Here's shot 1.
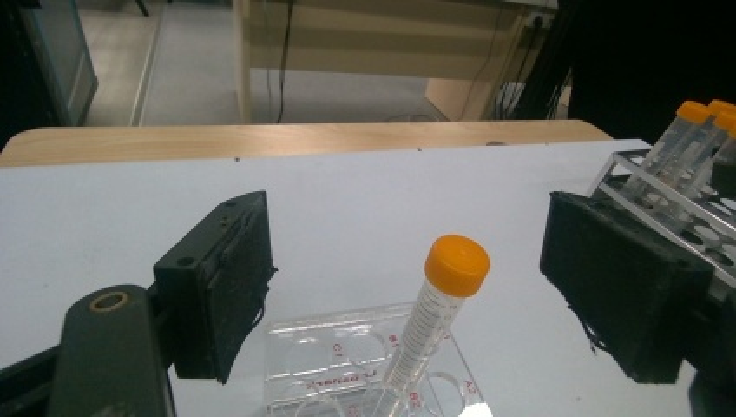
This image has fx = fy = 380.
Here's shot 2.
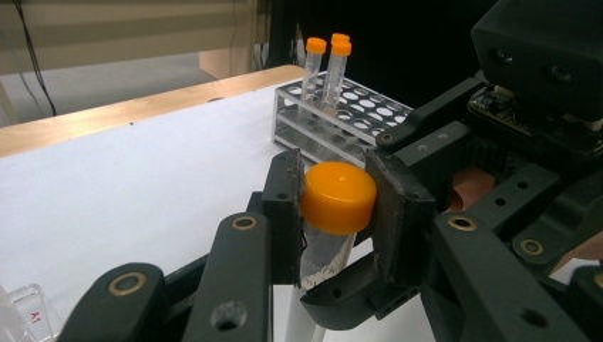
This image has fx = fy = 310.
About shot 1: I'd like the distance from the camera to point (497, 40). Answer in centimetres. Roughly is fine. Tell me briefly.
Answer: About 164cm.
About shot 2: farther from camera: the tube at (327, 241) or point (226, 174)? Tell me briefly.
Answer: Farther: point (226, 174)
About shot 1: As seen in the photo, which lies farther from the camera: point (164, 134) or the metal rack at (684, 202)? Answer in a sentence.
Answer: The more distant is point (164, 134).
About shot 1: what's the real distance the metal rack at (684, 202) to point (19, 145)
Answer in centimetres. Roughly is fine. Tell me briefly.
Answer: Estimated: 58cm.
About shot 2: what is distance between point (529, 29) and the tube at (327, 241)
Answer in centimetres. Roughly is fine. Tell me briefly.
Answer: Straight line: 9cm.
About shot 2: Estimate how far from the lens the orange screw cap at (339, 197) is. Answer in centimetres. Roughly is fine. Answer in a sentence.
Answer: That's 9cm.
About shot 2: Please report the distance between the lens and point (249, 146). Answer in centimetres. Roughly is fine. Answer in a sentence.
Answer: Point (249, 146) sits about 38cm away.
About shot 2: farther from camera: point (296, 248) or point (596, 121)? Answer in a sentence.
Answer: It would be point (596, 121).
